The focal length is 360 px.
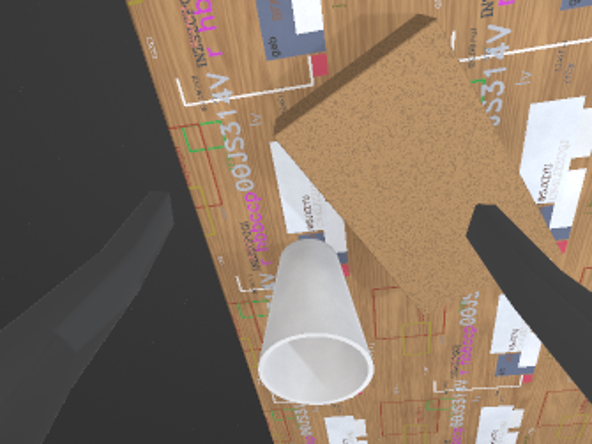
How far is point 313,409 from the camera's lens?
43.4cm

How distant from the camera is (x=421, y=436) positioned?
1.526ft

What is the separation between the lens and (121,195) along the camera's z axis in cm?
132.6

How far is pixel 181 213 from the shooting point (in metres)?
1.376

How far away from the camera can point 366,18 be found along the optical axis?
7.88 inches

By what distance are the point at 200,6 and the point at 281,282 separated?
18.5cm

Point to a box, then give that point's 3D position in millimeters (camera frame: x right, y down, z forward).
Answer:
[410,161], at (69, -37, 220)

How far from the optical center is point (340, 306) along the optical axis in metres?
0.235

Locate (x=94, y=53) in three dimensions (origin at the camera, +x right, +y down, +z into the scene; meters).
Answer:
(-0.621, -0.515, 1.028)

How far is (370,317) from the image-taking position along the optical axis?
1.142 ft

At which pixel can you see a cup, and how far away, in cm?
(313, 312), 22.4 cm

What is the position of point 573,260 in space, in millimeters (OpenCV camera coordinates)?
(222, 29, 310)

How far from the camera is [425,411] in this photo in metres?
0.436
